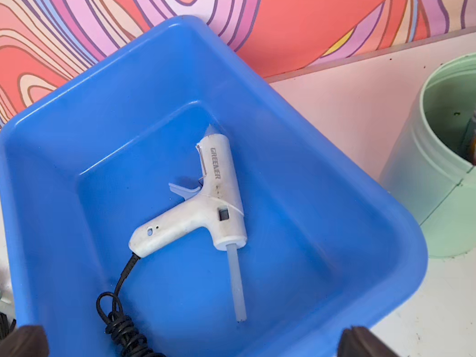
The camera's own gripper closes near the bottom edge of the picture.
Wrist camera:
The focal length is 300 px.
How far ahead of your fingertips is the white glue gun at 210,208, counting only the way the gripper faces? 9.4 inches.
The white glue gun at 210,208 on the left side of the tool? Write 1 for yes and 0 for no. 0
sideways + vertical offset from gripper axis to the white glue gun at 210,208 0.5 inches to the right, then 4.3 inches down.
